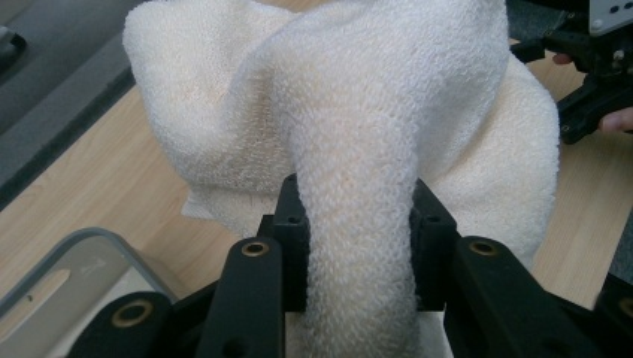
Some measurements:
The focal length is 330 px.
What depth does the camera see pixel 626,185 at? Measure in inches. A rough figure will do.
13 inches
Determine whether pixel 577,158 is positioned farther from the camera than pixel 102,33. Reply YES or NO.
NO
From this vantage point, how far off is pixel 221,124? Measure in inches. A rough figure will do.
5 inches
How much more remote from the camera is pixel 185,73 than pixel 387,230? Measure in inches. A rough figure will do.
2 inches
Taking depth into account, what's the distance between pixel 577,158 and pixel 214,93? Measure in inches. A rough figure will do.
15 inches
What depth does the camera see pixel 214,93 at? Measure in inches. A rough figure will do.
5 inches
